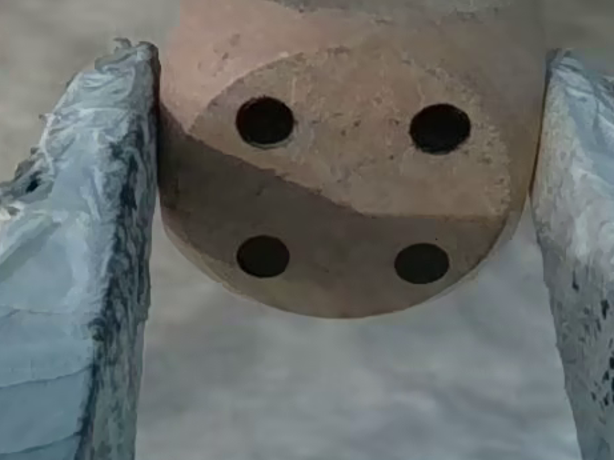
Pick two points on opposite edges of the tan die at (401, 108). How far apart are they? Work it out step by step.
Physical span ≈ 5.7 cm
Endpoints: (160, 92), (538, 118)
Span in the image = √((538 − 160)² + (118 − 92)²) = 379 px
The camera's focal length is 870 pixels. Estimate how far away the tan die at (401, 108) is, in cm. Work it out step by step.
Distance = focal length × physical span / span in the image = 870 × 5.7 / 379 = 13.1 cm
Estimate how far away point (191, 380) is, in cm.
33.0
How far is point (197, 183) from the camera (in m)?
0.132
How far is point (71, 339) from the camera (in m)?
0.087
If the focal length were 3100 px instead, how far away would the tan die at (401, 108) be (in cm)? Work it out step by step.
Distance = focal length × physical span / span in the image = 3100 × 5.7 / 379 = 46.6 cm
